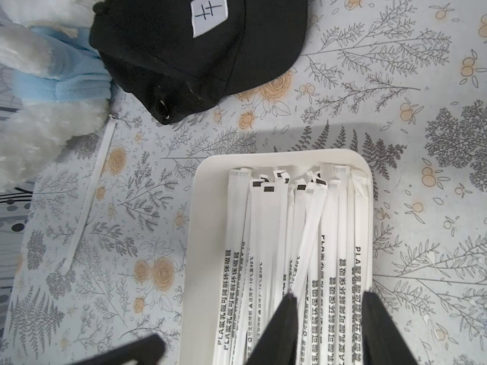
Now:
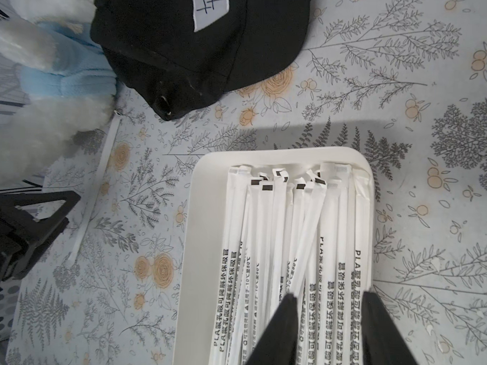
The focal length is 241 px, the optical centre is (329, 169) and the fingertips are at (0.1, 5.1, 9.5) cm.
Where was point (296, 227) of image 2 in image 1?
[297, 227]
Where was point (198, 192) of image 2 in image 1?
[199, 194]
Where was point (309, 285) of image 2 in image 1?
[312, 282]
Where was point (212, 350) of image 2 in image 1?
[216, 349]
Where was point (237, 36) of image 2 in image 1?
[236, 42]
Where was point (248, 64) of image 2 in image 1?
[247, 69]
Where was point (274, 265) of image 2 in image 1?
[277, 264]
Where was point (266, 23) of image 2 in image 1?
[265, 29]
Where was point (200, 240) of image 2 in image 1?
[202, 241]
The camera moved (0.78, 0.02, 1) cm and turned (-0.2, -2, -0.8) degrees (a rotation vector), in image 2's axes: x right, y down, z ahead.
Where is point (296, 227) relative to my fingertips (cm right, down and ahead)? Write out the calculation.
Same point in image 1: (297, 227)
Lens distortion: small
With the camera's turn undone = (297, 227) rotated by (0.2, 2, 0.8) degrees = (305, 225)
Parallax in x = 305 − 296 = 9 px, too small to triangulate
Depth ≈ 23.3 cm
Right of the camera ≈ -3.2 cm
Down from the camera ≈ 5.2 cm
From the fingertips = (right, down, depth) − fingertips = (-3.2, 5.2, 23.3) − (0.1, 5.1, 9.5) = (-3.3, 0.1, 13.8) cm
Would the fingertips close on that exact spot? no
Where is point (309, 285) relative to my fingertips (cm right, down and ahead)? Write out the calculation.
Same point in image 1: (312, 282)
Lens distortion: small, but non-square pixels can throw off triangulation
Depth ≈ 21.8 cm
Right of the camera ≈ -1.8 cm
Down from the camera ≈ 9.8 cm
From the fingertips = (right, down, depth) − fingertips = (-1.8, 9.8, 21.8) − (0.1, 5.1, 9.5) = (-1.9, 4.7, 12.3) cm
Would the fingertips close on that exact spot? no
